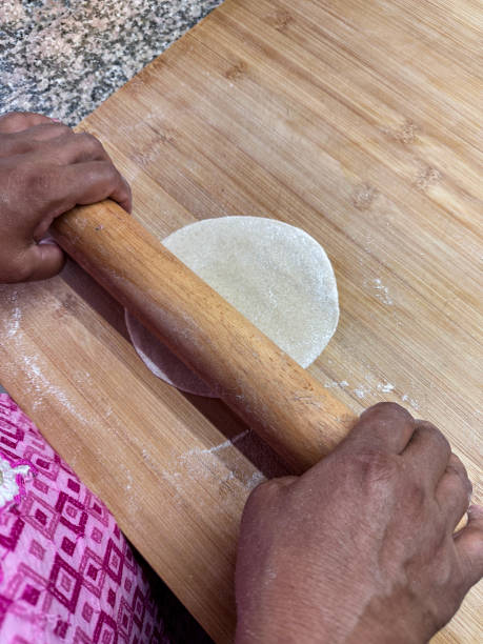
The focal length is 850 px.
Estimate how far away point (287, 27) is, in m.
0.598
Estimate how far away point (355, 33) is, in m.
0.590
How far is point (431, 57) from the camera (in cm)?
57.9
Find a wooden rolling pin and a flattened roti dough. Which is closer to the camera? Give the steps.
Wooden rolling pin: at (206, 333), depth ~ 46.8 cm
Flattened roti dough: at (253, 288), depth ~ 54.0 cm
Comparison: 46.8 < 54.0
Closer: wooden rolling pin
